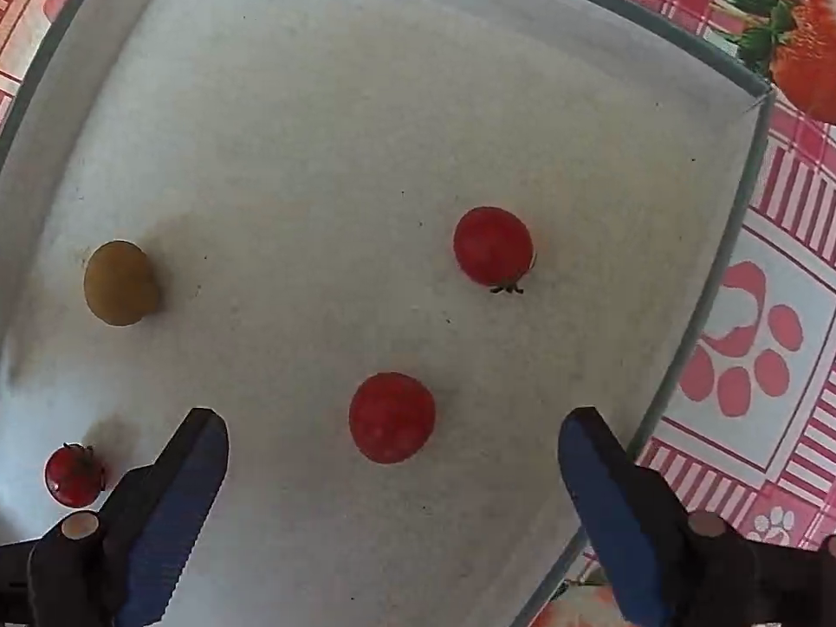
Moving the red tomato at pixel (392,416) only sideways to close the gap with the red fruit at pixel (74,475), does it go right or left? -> Left.
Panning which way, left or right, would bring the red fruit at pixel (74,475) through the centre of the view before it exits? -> Left.
